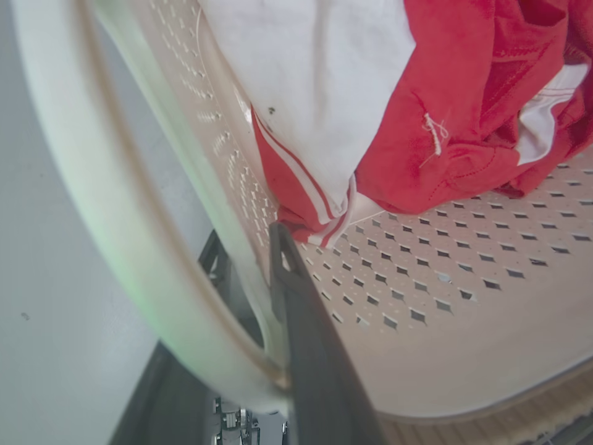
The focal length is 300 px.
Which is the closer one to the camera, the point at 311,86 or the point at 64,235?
the point at 311,86

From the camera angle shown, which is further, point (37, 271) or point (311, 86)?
point (37, 271)

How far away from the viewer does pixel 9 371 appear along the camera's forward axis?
1.398 feet

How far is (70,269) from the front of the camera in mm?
412

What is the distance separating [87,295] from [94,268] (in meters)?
0.05

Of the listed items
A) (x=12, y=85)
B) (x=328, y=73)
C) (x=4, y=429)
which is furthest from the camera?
(x=4, y=429)

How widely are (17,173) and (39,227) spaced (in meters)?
0.08

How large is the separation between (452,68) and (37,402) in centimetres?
70.7

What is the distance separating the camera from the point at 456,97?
0.604 ft

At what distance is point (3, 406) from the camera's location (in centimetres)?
43.8

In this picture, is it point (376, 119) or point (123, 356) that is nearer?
point (376, 119)

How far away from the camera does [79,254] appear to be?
0.41 meters

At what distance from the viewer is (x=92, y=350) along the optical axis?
1.477ft

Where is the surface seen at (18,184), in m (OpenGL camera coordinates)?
(-0.372, 0.051, -0.358)

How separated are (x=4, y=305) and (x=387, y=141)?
56.5 centimetres

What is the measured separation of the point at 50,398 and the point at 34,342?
112 millimetres

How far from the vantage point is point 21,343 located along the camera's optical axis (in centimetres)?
42.1

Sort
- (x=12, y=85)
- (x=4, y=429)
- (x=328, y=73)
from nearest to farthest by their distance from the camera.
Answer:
(x=328, y=73)
(x=12, y=85)
(x=4, y=429)

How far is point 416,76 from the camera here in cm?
17.6

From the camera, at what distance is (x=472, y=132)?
0.20 meters

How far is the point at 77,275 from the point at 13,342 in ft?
0.52

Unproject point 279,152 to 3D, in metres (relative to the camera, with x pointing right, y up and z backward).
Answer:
(-0.011, 0.046, -0.198)

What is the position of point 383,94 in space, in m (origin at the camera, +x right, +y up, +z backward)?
(0.050, 0.075, -0.179)
